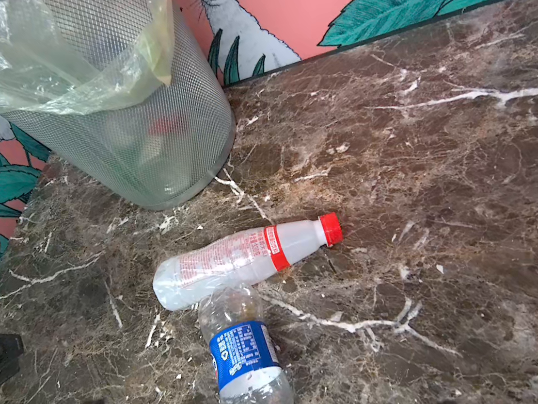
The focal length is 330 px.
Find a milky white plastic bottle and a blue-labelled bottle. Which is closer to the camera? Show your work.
Milky white plastic bottle: pixel (248, 255), depth ≈ 32.8 cm
Blue-labelled bottle: pixel (255, 393), depth ≈ 25.9 cm
Compare the depths: 25.9 < 32.8
Answer: blue-labelled bottle
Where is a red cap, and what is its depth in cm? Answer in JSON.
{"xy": [329, 220], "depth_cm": 33.0}
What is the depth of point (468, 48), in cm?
38.9
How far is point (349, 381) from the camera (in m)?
0.288
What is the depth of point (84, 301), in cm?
47.4
